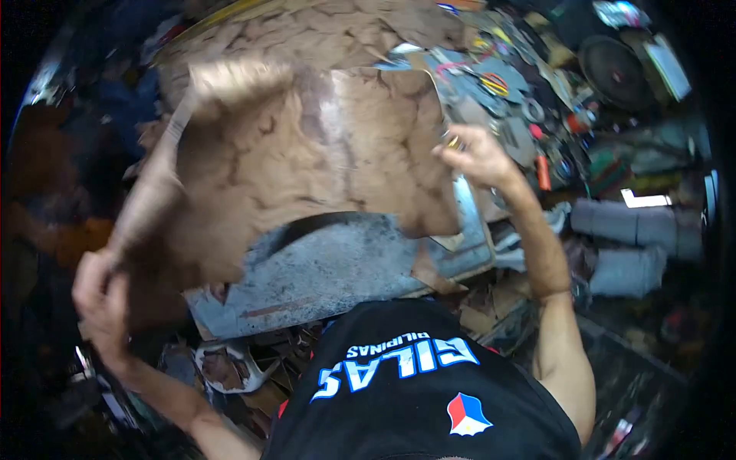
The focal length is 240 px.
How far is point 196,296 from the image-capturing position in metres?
0.53

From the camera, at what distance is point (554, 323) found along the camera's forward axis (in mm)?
213

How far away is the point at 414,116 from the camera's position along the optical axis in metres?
0.32

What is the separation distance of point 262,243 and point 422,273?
0.39m

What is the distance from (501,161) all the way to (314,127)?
1.062 ft

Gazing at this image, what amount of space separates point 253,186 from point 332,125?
182mm

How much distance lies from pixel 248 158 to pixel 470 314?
1.58 metres

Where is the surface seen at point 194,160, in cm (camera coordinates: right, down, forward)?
(-20.5, -8.6, 22.8)

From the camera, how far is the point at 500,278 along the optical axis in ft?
4.78

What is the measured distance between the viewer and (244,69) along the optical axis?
0.23 meters

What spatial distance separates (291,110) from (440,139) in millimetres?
252

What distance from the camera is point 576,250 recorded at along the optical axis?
1.15 meters

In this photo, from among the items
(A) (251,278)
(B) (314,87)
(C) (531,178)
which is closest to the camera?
(B) (314,87)

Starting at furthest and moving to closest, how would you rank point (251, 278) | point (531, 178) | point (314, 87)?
point (531, 178) → point (251, 278) → point (314, 87)

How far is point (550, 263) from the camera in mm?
264

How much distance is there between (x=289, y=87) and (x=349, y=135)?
0.474 ft

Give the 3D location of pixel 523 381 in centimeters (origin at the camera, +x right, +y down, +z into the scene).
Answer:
(17.5, 16.3, 17.0)

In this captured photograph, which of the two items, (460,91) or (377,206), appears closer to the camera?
(377,206)

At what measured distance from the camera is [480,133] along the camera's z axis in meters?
0.26

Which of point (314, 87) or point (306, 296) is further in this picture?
point (306, 296)

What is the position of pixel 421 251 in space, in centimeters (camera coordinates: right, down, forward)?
(14.0, 4.8, 53.7)

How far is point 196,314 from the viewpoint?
0.53 m

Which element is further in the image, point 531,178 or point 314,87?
point 531,178
